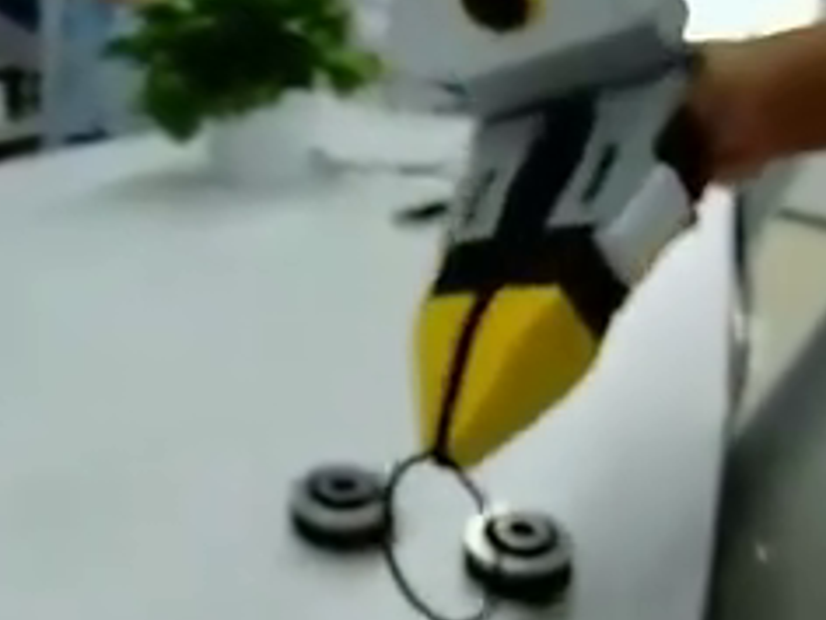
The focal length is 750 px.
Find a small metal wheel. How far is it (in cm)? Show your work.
Position in the image: (516, 548)
Edges: (467, 558), (572, 558)
Size in pixels = 572 - 467 = 105 px
Actual size ≈ 3.9 cm
Depth = focal length * actual size / size in pixels = 750 * 3.9 / 105 = 27.9 cm
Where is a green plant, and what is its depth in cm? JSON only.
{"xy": [225, 43], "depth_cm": 82.2}
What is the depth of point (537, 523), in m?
0.279
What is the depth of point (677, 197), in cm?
19.2
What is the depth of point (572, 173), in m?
0.225
